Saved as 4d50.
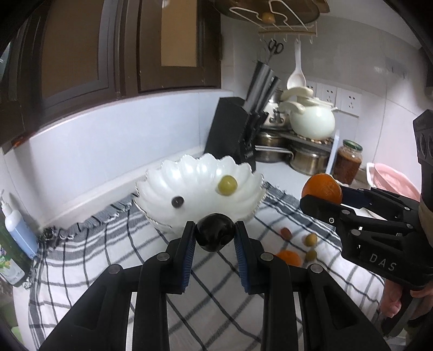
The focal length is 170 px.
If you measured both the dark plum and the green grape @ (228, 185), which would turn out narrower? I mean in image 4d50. The dark plum.
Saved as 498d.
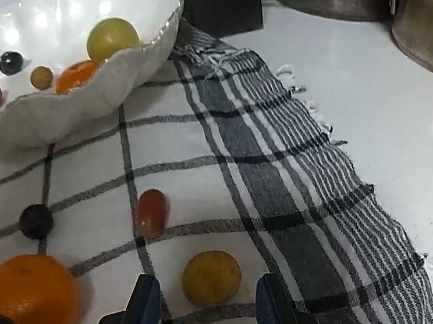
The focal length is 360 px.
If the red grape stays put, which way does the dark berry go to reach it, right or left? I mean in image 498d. Right.
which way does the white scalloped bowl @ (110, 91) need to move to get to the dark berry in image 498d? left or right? Left.
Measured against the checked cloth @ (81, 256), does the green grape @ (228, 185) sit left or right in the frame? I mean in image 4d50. Right.
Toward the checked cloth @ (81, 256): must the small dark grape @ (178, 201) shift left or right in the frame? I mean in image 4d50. Left.
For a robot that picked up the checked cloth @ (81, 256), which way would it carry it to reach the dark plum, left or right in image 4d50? Right.
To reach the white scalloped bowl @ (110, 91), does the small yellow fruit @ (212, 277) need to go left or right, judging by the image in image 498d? Left.
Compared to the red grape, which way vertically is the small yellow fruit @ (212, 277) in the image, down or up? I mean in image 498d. Down.
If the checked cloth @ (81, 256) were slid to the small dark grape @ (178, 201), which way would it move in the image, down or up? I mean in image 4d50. Up.
